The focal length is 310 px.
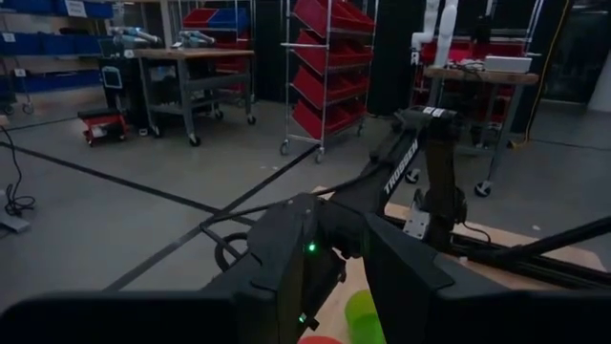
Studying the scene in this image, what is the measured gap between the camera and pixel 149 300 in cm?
3.5

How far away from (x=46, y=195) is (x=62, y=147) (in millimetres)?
1325

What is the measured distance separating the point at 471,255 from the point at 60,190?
10.072 feet

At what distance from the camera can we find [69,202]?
7.895 feet

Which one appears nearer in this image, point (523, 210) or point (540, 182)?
point (523, 210)

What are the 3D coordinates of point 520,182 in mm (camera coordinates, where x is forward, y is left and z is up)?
(3015, -2098, -78)

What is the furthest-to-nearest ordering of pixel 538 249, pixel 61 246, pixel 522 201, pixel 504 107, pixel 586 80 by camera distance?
pixel 586 80
pixel 504 107
pixel 522 201
pixel 61 246
pixel 538 249

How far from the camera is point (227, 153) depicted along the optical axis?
3.546m

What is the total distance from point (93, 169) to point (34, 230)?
1.058 m

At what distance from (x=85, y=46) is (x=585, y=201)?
24.501 feet

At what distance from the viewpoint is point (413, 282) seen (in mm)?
66

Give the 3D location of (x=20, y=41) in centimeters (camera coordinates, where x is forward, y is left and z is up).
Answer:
(477.1, 446.6, 207.6)

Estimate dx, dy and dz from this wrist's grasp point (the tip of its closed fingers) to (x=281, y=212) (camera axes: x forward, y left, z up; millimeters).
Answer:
(178, 35, -16)

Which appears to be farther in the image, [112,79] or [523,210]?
[112,79]

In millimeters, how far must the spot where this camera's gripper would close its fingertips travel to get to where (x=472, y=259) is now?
742

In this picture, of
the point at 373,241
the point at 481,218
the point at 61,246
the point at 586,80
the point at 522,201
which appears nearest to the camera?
the point at 373,241

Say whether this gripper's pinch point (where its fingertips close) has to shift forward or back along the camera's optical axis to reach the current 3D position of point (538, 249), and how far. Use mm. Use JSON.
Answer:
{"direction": "forward", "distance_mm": 552}

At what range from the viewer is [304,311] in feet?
1.015

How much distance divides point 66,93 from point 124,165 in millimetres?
3727

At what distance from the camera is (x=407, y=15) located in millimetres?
4432

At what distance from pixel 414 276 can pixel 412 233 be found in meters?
0.772

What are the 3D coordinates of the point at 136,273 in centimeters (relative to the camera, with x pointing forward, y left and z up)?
(172.0, 96.2, -55.3)

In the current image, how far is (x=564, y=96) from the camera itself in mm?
5438

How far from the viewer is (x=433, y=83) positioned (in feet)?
9.135

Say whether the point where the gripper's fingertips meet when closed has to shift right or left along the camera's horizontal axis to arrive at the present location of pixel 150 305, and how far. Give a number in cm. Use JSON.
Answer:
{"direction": "left", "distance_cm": 2.8}

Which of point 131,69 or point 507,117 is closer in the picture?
point 507,117

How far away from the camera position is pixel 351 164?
11.130ft
